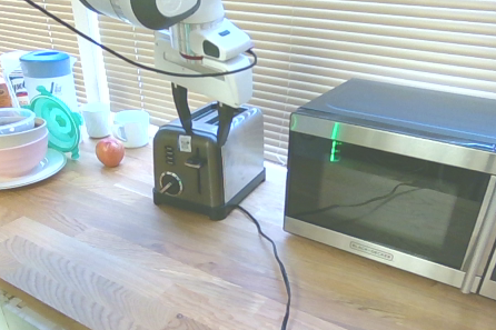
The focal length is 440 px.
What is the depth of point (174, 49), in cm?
72.6
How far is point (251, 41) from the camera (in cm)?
66.8
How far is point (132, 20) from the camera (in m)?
0.580
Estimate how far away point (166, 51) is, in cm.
74.5
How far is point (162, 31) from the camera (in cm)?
74.1
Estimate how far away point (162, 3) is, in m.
0.561
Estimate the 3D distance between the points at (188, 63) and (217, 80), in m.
0.066
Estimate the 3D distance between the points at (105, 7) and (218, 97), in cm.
21.1
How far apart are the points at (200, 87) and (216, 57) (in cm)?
8.8
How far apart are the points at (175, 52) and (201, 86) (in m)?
0.071
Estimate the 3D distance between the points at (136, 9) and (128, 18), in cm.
3.1
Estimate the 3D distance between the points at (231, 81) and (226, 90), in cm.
2.3
